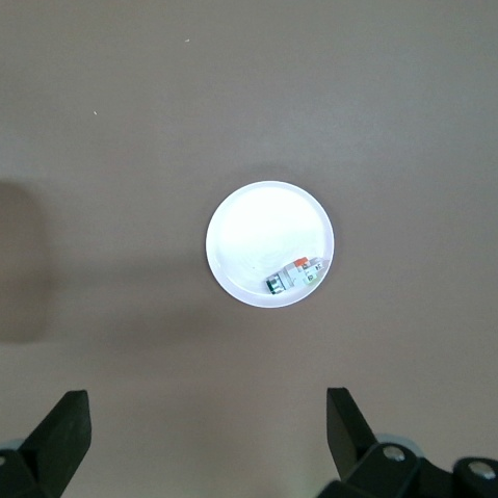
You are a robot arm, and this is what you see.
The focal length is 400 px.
From the end effector fingertips to the plate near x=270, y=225 it is 0.42 m.
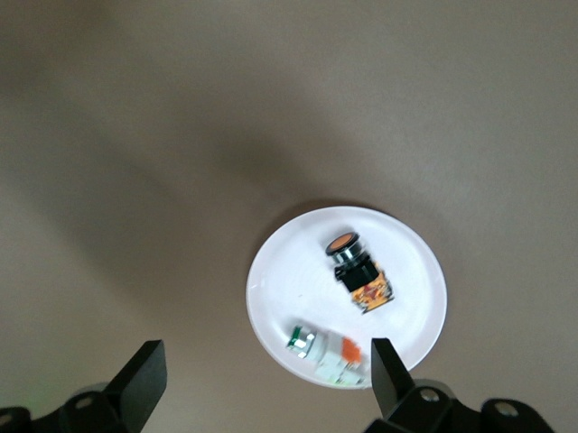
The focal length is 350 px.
From the end effector fingertips to the plate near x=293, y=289 it is 0.16 m.
